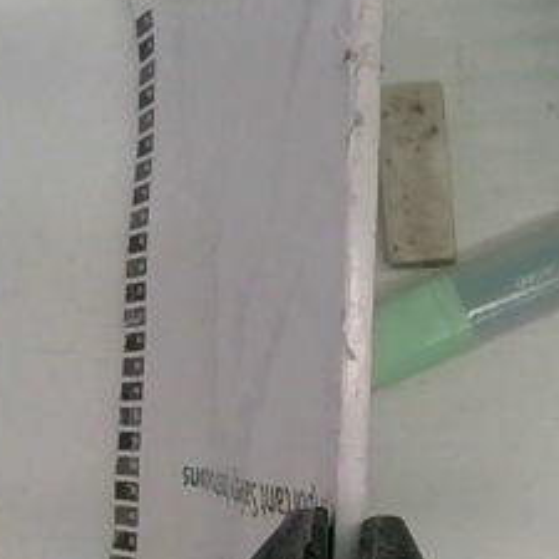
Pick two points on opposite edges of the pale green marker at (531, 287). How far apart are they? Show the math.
Actual span ≈ 2.5 cm
Edge pixels: (509, 238), (544, 315)
Span in pixels = sqrt((544 - 509)^2 + (315 - 238)^2) = 85 px
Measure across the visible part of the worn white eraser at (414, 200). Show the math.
Actual span ≈ 5.4 cm
Edge pixels: (406, 86), (420, 264)
Span in pixels = sqrt((420 - 406)^2 + (264 - 86)^2) = 179 px
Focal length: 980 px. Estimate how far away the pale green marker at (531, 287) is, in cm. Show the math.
Distance from the camera = focal length * actual span / span in pixels = 980 * 2.5 / 85 = 28.8 cm
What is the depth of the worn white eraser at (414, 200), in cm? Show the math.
Distance from the camera = focal length * actual span / span in pixels = 980 * 5.4 / 179 = 29.6 cm
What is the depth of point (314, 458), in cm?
15.5
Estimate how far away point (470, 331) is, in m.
0.285
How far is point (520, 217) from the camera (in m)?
0.297
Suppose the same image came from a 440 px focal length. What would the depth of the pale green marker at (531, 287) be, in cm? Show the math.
Distance from the camera = focal length * actual span / span in pixels = 440 * 2.5 / 85 = 12.9 cm
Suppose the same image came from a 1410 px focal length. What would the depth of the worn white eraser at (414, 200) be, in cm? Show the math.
Distance from the camera = focal length * actual span / span in pixels = 1410 * 5.4 / 179 = 42.5 cm
